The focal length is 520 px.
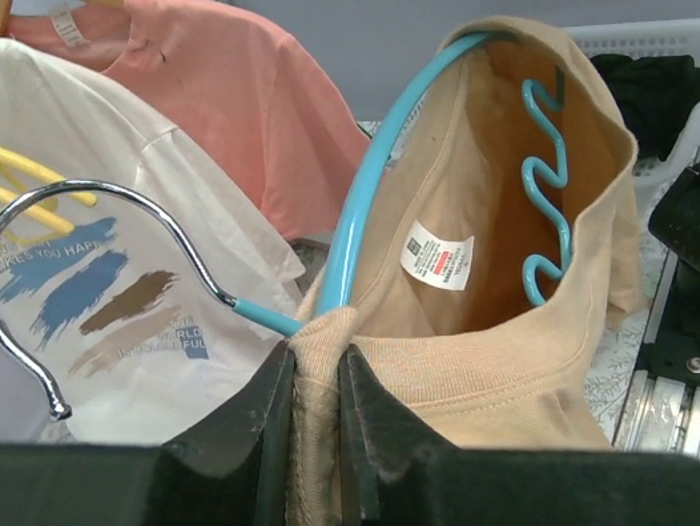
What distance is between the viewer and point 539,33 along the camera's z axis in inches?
8.97

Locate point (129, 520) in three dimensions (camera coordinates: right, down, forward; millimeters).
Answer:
(-14, 16, 31)

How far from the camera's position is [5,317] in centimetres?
58.7

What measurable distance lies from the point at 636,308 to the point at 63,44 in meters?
0.620

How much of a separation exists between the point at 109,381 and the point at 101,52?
1.365 ft

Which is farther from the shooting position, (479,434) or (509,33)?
(509,33)

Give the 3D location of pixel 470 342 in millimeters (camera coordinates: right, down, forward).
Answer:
(37, 25, 159)

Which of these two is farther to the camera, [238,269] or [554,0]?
[554,0]

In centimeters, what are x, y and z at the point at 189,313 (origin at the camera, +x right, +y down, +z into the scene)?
(-19.8, 6.3, 62.6)

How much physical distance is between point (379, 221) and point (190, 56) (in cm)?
37.2

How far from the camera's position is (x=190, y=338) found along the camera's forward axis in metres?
0.648

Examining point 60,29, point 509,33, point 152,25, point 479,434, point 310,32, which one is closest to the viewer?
point 479,434

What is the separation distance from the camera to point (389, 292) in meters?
0.185

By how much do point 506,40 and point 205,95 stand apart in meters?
0.351

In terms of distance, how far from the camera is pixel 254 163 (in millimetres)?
542

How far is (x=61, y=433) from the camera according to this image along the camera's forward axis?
0.722 m

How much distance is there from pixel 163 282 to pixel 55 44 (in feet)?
0.877

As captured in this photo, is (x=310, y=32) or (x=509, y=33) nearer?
(x=509, y=33)

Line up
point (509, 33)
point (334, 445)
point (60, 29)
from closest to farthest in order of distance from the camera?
point (334, 445) → point (509, 33) → point (60, 29)

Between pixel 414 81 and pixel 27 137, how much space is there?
1.207ft

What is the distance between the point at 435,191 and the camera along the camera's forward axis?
215 mm

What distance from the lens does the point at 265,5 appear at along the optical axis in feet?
2.953

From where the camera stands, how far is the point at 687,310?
48.9 centimetres
